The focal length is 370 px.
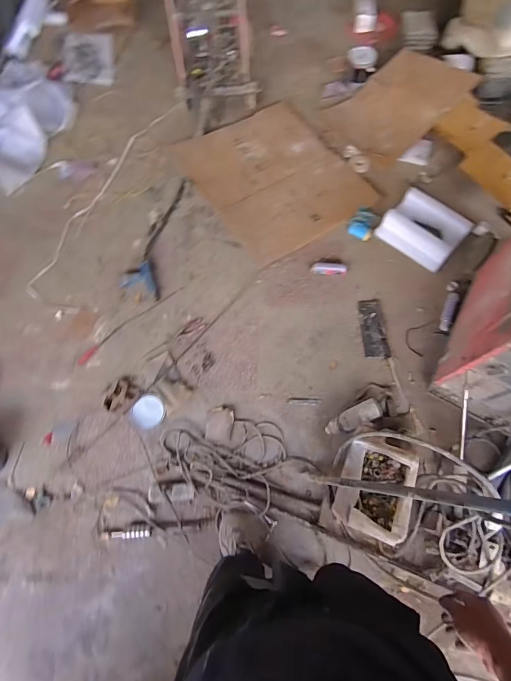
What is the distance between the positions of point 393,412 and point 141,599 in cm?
116.5

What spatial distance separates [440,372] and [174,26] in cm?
215.7

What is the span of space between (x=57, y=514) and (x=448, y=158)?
2.492 m

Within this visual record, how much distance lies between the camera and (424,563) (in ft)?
4.314

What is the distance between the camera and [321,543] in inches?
53.86

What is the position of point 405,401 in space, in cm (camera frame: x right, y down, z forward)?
(62.2, 25.4, 154.8)

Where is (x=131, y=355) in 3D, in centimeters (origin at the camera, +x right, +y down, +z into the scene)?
(-54.2, 6.4, 163.3)

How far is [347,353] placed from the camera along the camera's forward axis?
64.36 inches

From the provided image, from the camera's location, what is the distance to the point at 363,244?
1.805 metres

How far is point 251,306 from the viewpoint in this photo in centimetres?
171.8

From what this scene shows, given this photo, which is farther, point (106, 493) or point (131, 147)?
point (131, 147)

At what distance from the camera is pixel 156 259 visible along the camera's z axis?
5.934ft

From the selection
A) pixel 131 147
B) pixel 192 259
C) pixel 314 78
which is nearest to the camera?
pixel 192 259

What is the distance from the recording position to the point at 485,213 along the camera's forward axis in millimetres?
1899

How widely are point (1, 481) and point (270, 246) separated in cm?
151.3

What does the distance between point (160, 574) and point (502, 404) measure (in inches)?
54.06

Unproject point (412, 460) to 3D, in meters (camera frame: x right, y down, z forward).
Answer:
(0.546, 0.416, 1.297)

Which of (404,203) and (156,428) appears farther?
(404,203)

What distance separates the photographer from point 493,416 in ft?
4.575

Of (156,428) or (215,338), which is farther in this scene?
(215,338)

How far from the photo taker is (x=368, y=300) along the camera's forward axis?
67.52 inches

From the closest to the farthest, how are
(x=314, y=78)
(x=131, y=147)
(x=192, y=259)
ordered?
(x=192, y=259), (x=131, y=147), (x=314, y=78)

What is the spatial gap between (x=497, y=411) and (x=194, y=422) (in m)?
1.152
